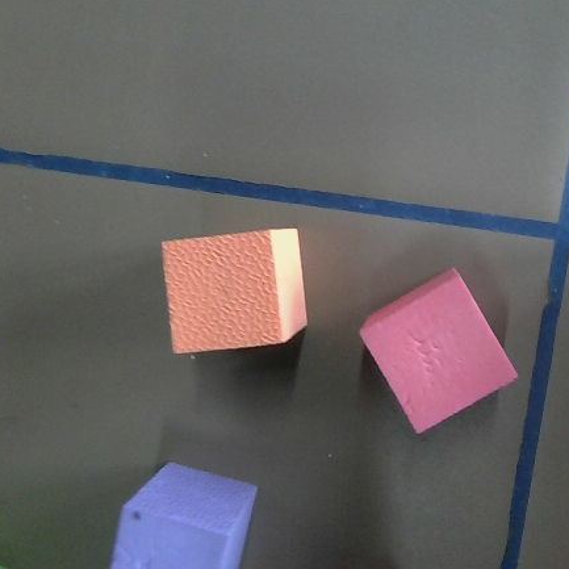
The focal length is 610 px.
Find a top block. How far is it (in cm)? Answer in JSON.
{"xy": [234, 285], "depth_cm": 31.5}
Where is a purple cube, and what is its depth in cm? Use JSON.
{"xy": [184, 522], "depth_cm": 32.5}
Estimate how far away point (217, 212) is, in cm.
37.5
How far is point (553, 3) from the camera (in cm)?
35.2
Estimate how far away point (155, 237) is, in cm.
37.9
